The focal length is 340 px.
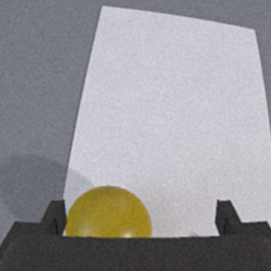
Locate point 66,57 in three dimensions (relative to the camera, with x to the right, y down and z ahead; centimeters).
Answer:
(-7.7, -8.7, 36.6)

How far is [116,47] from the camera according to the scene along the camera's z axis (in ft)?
1.234

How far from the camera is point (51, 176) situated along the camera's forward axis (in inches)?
11.87

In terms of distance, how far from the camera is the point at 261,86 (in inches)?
14.58

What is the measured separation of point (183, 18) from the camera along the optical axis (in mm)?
410

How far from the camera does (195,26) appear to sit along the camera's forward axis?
405mm

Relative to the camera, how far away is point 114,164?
311mm

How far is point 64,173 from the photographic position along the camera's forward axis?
30.4cm

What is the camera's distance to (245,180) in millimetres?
315

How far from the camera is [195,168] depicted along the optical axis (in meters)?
0.316

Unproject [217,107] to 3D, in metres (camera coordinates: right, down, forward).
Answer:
(0.088, -0.030, 0.351)
